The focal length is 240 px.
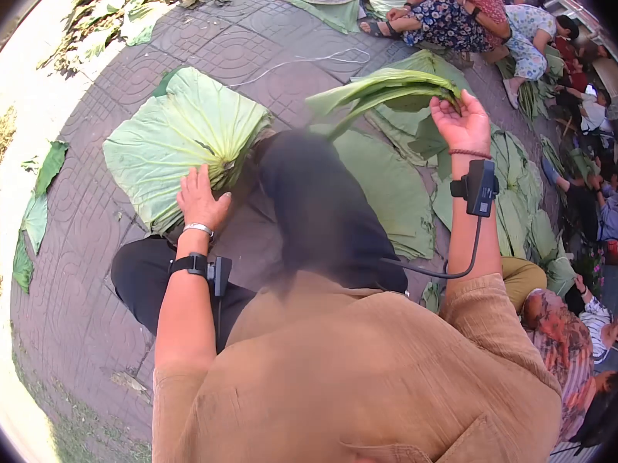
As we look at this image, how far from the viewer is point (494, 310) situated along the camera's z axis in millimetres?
202

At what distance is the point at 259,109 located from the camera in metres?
0.499

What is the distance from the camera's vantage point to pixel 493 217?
26.6 centimetres

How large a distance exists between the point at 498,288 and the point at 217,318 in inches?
16.53

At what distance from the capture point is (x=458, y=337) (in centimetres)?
17.3

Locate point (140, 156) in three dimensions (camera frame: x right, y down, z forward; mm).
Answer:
(-395, -178, 434)

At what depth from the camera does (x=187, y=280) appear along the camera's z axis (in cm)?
31.3

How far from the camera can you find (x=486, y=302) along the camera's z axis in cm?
22.0

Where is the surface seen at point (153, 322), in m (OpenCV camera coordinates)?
(-0.248, 0.145, 0.299)

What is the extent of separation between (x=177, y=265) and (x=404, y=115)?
2.969ft

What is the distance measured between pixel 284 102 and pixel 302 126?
126 mm

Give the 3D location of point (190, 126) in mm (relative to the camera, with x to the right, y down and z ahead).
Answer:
(-269, -239, 452)

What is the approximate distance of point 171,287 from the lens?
0.308 meters

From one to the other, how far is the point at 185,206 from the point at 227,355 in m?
0.283

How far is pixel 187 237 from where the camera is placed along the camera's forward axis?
354 mm

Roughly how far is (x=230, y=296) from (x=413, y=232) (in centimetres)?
68.1

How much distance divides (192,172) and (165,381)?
14.99 inches

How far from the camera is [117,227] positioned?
66.3 cm
